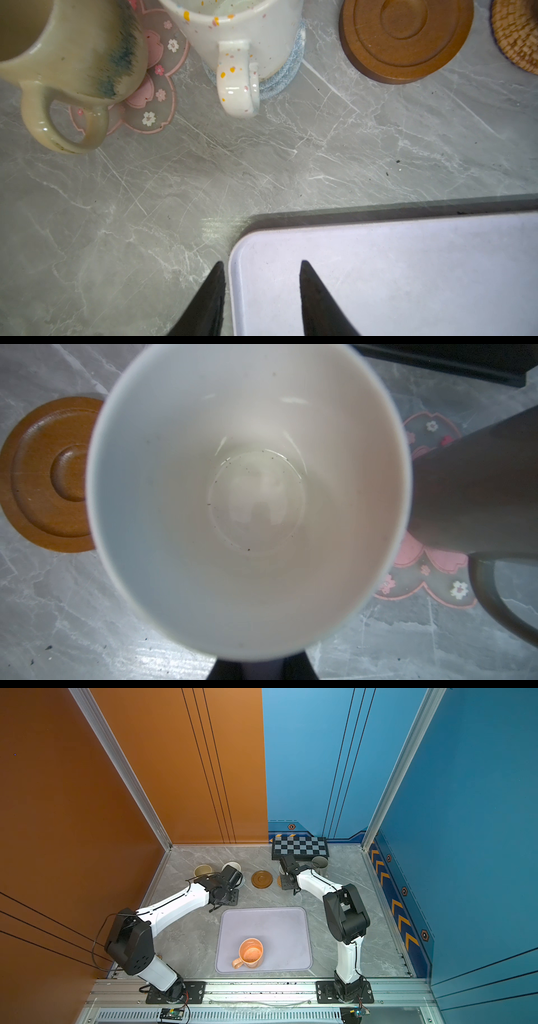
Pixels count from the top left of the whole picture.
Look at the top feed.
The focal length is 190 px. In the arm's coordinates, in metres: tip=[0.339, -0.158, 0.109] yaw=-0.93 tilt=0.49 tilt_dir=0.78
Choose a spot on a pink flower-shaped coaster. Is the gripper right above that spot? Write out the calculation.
Pink flower-shaped coaster: at (151, 96)
Going straight down, the gripper lands at: (267, 220)
Offset right in the picture ≈ -0.121 m
Offset up in the picture ≈ 0.120 m
Picture right, in the arm's axes = (cos(yaw), sin(yaw)) = (cos(-0.93), sin(-0.93)) = (0.598, -0.802)
Picture up, in the arm's axes = (-sin(yaw), cos(yaw)) = (0.802, 0.598)
Move = offset right · picture right + offset up · picture up = -0.121 · (0.598, -0.802) + 0.120 · (0.802, 0.598) = (0.024, 0.169) m
Target = tip + move = (0.339, -0.158) + (0.024, 0.169) = (0.363, 0.011) m
Length of the move = √(0.024² + 0.169²) = 0.171 m
Lined up (within 0.02 m)? 0.171 ≥ 0.02, so no
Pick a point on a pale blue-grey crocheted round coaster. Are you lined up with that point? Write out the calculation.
Pale blue-grey crocheted round coaster: at (279, 81)
Going straight down, the gripper lands at: (267, 220)
Offset right in the picture ≈ 0.012 m
Offset up in the picture ≈ 0.128 m
Picture right, in the arm's axes = (cos(yaw), sin(yaw)) = (cos(-0.93), sin(-0.93)) = (0.598, -0.802)
Picture up, in the arm's axes = (-sin(yaw), cos(yaw)) = (0.802, 0.598)
Move = offset right · picture right + offset up · picture up = 0.012 · (0.598, -0.802) + 0.128 · (0.802, 0.598) = (0.110, 0.067) m
Target = tip + move = (0.339, -0.158) + (0.110, 0.067) = (0.449, -0.091) m
Length of the move = √(0.110² + 0.067²) = 0.129 m
Lined up (within 0.02 m)? 0.129 ≥ 0.02, so no
